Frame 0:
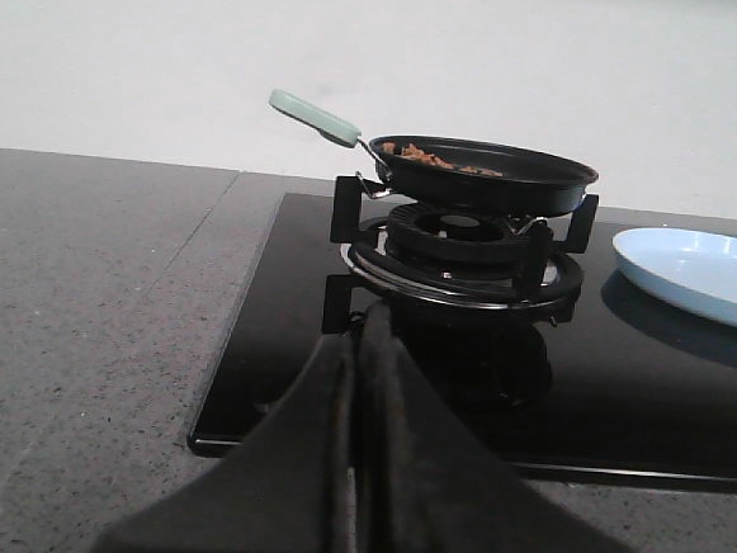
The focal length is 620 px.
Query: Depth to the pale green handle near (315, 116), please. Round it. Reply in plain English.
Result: The camera is 0.39 m from the pale green handle near (315, 116).
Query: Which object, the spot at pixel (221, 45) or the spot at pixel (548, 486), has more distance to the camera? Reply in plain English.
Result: That would be the spot at pixel (221, 45).
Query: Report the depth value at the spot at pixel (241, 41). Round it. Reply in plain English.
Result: Looks like 0.67 m.
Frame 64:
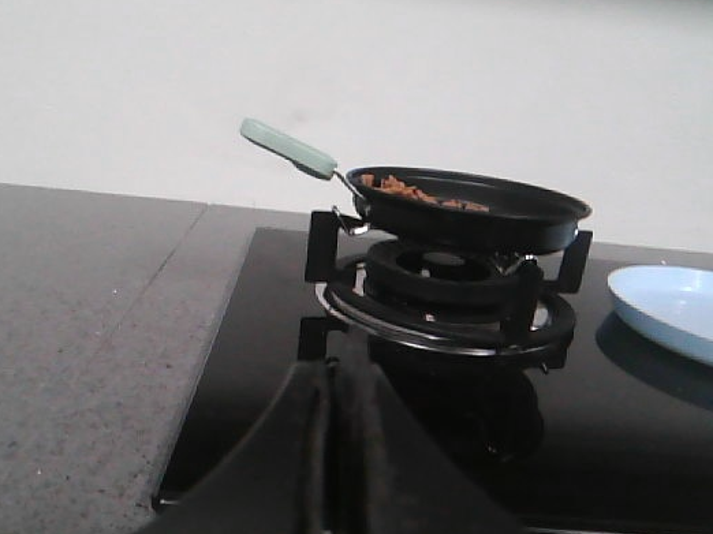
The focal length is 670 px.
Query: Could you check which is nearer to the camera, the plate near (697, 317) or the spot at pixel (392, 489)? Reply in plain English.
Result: The spot at pixel (392, 489) is closer.
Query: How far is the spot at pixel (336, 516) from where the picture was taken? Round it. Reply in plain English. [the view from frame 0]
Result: 0.07 m or so.
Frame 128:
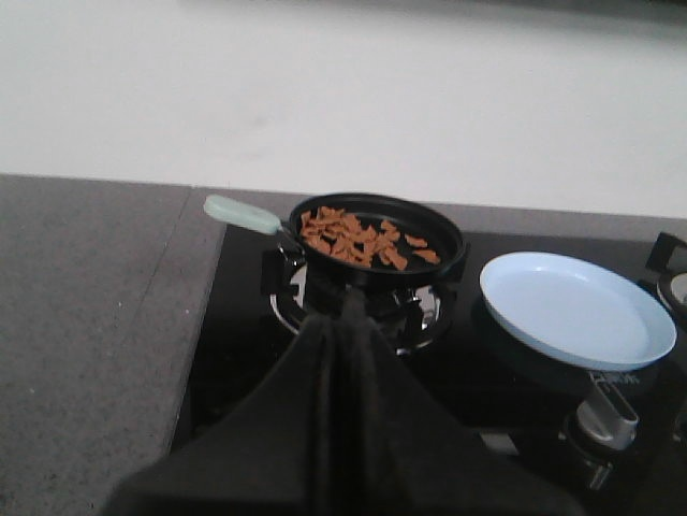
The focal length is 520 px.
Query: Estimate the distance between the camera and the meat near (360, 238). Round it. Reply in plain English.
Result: It's about 0.51 m away.
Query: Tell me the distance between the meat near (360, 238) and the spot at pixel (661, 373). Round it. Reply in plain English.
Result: They're about 0.29 m apart.
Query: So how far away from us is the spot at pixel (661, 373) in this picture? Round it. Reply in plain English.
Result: 0.47 m.
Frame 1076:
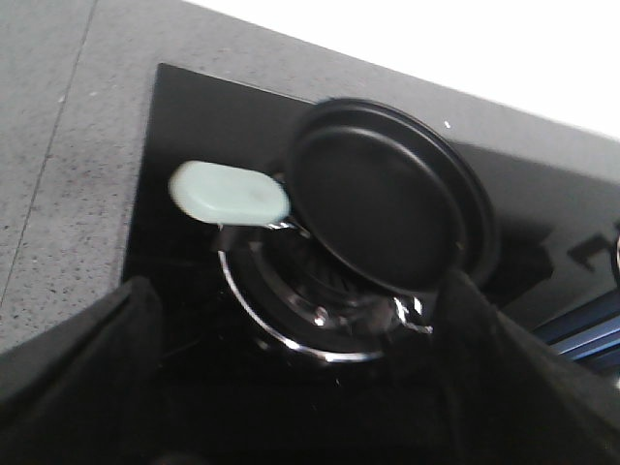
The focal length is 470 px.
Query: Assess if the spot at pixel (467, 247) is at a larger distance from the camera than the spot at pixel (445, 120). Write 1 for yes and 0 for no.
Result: 0
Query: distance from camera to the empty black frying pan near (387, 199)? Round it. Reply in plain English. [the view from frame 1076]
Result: Looks like 0.35 m.
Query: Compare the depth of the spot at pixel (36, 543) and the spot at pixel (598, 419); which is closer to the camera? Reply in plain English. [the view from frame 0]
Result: The spot at pixel (36, 543) is closest.
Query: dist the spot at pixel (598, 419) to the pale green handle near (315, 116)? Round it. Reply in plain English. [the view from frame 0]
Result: roughly 0.24 m
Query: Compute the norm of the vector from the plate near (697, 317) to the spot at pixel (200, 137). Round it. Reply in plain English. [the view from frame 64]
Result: It comes to 0.50 m.
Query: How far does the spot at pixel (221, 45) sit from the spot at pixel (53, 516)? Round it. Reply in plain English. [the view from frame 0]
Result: It's about 0.57 m.
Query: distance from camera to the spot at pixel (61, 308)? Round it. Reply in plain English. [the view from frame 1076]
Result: Maybe 0.28 m.
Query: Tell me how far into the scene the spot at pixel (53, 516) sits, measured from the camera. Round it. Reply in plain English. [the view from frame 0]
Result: Around 0.22 m.
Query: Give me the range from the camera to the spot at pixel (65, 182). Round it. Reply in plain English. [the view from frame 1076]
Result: About 0.33 m from the camera.
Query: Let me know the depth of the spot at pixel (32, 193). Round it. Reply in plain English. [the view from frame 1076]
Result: It's about 0.32 m away.
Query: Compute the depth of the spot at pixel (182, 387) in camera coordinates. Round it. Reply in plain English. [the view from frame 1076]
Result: 0.28 m from the camera.
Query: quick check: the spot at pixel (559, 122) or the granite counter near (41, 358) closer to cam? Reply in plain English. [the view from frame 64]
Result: Closer: the granite counter near (41, 358)
